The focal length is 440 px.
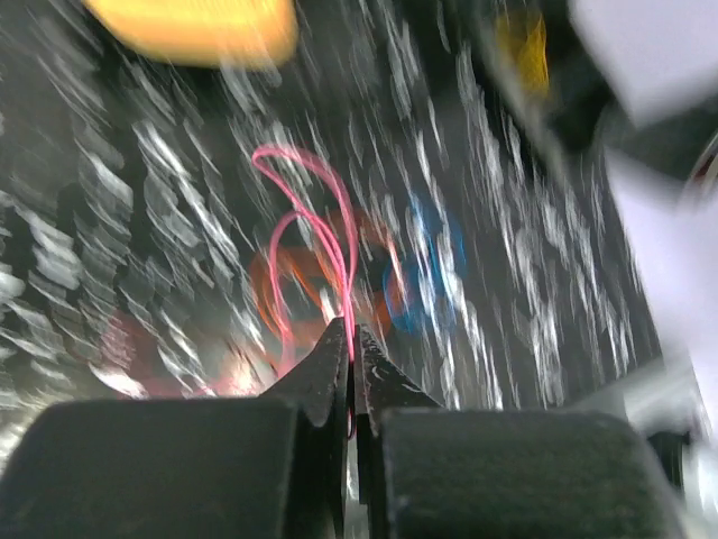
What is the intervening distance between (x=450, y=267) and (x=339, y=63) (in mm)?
290

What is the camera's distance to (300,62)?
0.51 m

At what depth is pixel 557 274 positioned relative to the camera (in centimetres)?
64.8

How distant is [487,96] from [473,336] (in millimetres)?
357

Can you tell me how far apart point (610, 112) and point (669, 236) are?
235 mm

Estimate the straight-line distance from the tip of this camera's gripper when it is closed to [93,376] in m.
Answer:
0.33

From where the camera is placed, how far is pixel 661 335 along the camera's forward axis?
0.74 meters

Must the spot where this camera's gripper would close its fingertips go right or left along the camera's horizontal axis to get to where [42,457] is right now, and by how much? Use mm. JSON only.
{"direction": "left", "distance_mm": 20}

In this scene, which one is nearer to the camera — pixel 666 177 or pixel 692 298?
pixel 666 177

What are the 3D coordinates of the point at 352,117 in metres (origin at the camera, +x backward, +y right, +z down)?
(-0.534, -0.010, -0.191)

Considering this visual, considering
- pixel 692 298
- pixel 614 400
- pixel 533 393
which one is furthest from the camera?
pixel 692 298

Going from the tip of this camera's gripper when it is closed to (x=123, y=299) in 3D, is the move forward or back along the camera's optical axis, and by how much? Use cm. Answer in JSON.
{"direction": "forward", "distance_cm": 24.3}

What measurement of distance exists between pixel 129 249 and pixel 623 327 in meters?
0.71

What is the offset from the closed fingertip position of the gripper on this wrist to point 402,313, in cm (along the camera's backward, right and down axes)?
(-36.9, 5.1, 2.8)

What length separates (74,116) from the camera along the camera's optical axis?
15.69 inches

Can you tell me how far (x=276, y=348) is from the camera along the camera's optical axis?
446 millimetres

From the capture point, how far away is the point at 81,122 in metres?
0.40

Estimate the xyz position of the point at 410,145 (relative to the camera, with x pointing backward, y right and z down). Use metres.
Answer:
(-0.566, 0.064, -0.166)

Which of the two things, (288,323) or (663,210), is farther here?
(663,210)

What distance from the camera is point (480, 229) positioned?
0.59 m

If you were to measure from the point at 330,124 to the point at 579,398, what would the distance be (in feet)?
1.68

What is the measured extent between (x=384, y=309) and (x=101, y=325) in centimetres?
28.5

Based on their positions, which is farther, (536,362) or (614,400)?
(614,400)

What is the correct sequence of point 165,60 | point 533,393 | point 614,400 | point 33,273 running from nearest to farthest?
1. point 33,273
2. point 165,60
3. point 533,393
4. point 614,400

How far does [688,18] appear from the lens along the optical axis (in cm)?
65.4

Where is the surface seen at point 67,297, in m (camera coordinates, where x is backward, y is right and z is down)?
(-0.374, -0.253, 0.020)

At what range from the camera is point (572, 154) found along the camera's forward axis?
2.117 ft
